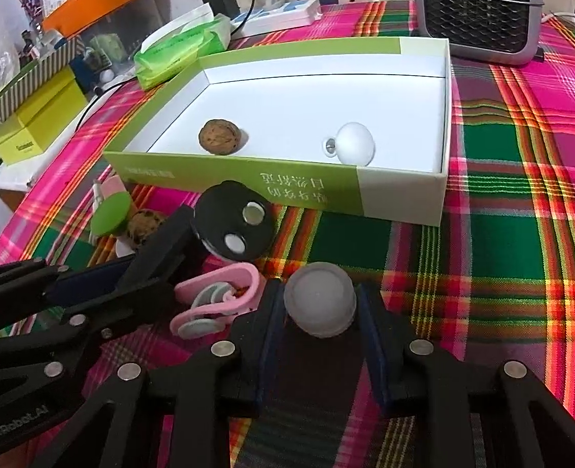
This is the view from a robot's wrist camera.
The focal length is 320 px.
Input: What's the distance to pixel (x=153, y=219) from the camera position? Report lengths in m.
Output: The depth is 0.164 m.
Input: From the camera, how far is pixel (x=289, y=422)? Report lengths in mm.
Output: 108 mm from the camera.
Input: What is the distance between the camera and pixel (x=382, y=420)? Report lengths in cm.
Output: 9.9 cm or so.
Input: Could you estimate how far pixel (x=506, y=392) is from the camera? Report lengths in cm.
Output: It's roughly 5.5 cm from the lens.
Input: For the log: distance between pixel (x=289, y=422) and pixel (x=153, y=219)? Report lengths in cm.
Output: The distance is about 12.4 cm.
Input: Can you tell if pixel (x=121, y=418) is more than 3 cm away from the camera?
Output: Yes.
